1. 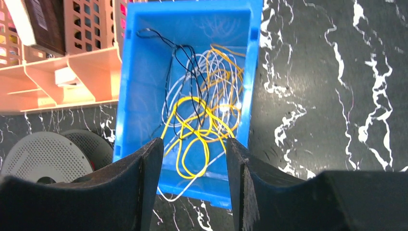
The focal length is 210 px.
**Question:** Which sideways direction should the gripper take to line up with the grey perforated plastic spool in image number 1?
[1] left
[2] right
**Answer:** 1

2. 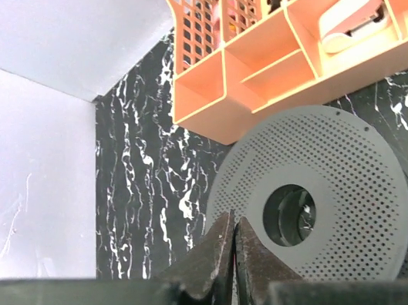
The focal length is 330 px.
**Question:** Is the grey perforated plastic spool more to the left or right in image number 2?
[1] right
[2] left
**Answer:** 1

